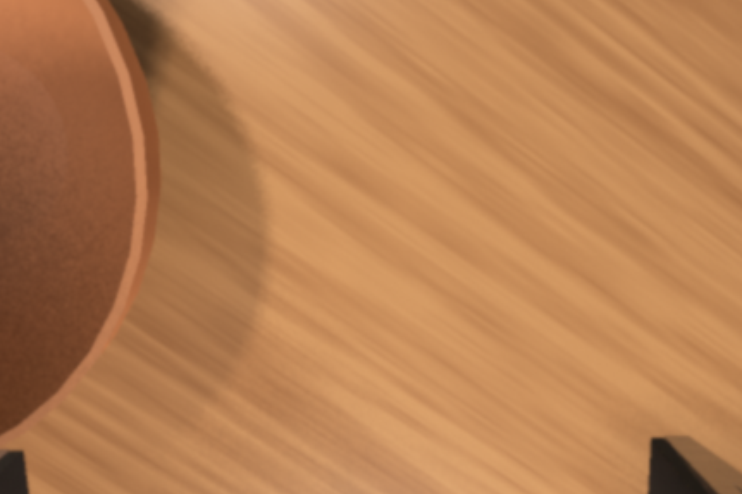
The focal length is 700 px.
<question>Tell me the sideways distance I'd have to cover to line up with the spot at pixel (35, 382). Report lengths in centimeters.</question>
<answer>11.2 cm left, approximately.</answer>
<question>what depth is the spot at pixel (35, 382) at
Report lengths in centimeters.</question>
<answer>Somewhere near 23.7 cm.</answer>
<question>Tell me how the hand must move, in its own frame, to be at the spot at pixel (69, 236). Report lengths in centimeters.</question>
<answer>You'd move 11.7 cm left, 0.8 cm up and 16.1 cm forward.</answer>
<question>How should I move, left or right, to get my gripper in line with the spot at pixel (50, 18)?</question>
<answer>Looks like left.</answer>
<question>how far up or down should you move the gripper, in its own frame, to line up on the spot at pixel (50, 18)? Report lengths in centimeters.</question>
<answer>Approximately 9.0 cm up.</answer>
